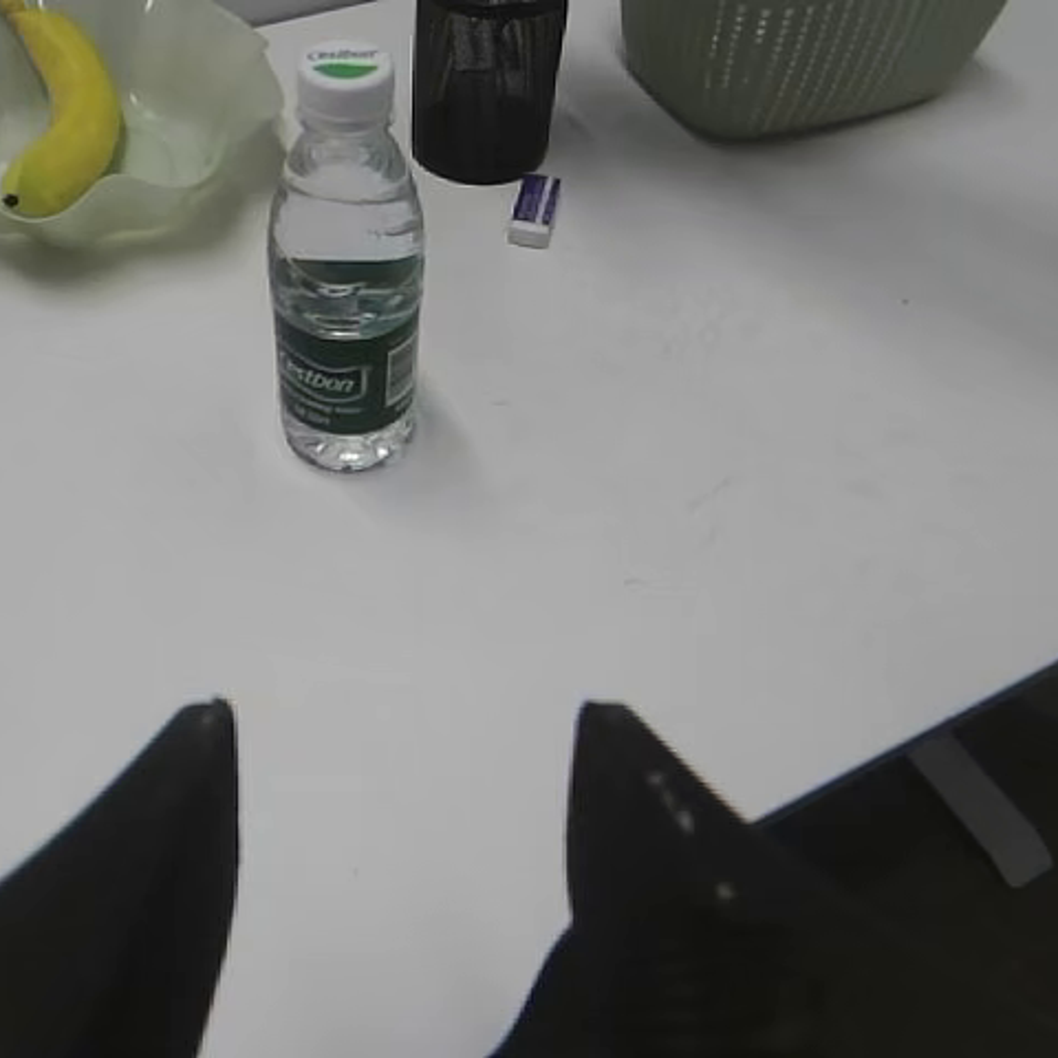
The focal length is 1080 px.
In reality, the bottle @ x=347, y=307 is 5.4 cm wide.
